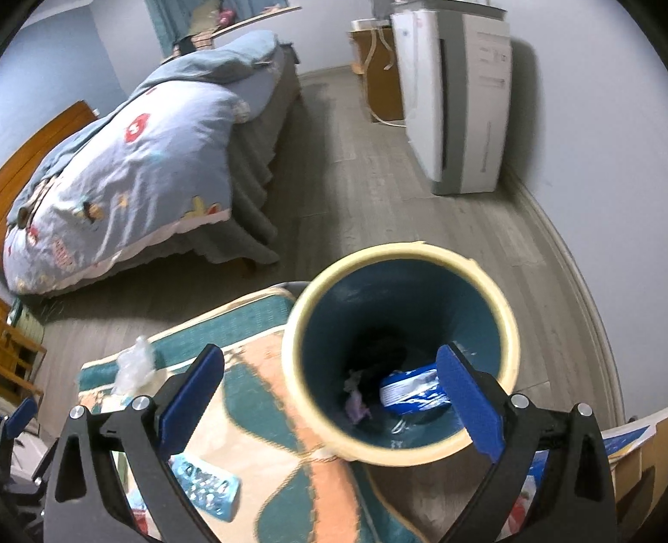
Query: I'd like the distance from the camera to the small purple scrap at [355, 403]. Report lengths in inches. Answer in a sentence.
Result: Along the camera's viewing axis, the small purple scrap at [355, 403] is 14.8 in out.
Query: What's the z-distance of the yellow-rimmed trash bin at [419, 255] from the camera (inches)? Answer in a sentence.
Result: In camera coordinates, the yellow-rimmed trash bin at [419, 255] has a depth of 12.7 in.
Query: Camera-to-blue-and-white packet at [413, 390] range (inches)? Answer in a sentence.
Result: The distance between the camera and the blue-and-white packet at [413, 390] comes out to 15.2 in.
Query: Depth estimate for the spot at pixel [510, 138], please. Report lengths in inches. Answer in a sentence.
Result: The estimated depth of the spot at pixel [510, 138] from the camera is 24.2 in.
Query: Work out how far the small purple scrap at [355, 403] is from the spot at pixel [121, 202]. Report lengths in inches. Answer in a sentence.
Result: The segment joining the small purple scrap at [355, 403] and the spot at pixel [121, 202] has a length of 24.5 in.
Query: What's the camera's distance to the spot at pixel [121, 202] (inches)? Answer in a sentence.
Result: Measured from the camera, the spot at pixel [121, 202] is 17.1 in away.
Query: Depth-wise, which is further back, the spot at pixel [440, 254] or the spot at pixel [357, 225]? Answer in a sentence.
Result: Of the spot at pixel [440, 254] and the spot at pixel [357, 225], the one farther from the camera is the spot at pixel [357, 225].
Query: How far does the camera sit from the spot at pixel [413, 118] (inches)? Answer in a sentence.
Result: From where the picture was taken, the spot at pixel [413, 118] is about 30.4 in away.
